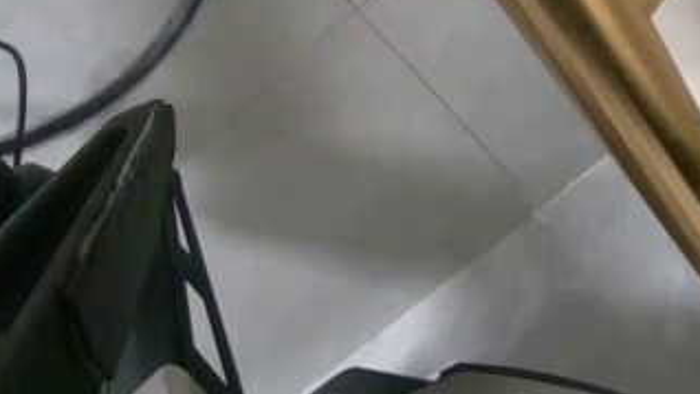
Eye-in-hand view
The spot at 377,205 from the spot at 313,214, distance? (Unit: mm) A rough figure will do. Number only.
74
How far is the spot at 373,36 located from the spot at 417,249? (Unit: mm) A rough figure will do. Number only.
321
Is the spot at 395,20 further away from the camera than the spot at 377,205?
no
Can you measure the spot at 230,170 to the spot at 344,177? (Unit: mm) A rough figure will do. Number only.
124
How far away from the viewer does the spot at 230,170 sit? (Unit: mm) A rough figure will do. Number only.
754
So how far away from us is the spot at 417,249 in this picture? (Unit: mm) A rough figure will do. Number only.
899
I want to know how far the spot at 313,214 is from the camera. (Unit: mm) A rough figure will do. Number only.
822
